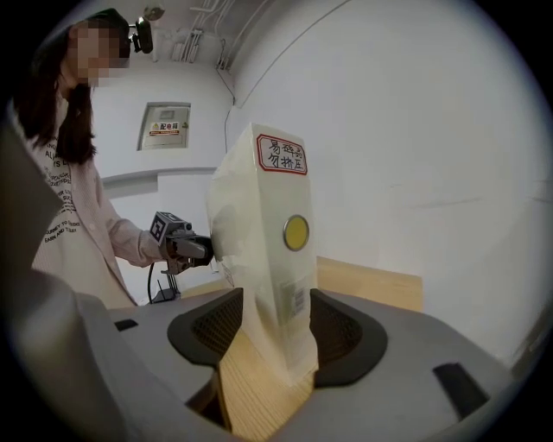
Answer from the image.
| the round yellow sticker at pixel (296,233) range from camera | 97 mm |
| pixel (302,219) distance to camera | 98 mm |
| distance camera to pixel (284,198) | 91 mm |
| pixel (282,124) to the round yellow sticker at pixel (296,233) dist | 808 mm |
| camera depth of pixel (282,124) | 656 mm |
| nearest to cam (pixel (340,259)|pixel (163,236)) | pixel (163,236) |
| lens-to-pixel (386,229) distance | 380 mm |
